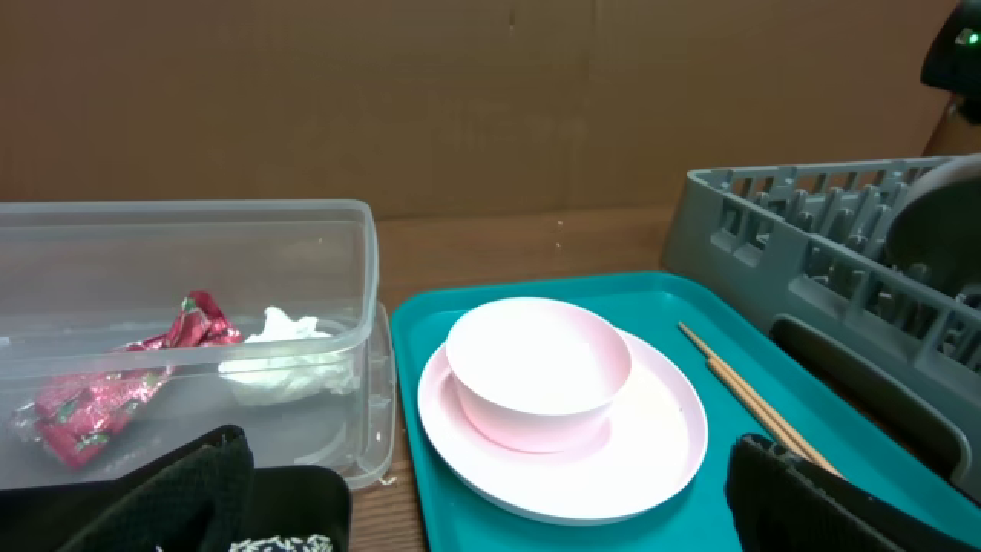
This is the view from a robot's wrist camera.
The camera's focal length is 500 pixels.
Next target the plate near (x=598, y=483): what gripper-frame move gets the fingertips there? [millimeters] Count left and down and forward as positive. [-62, 162, 136]
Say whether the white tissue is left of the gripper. Yep.
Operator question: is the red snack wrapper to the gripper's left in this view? Yep.
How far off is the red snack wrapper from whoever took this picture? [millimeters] 224
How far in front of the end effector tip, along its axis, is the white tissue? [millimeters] 119
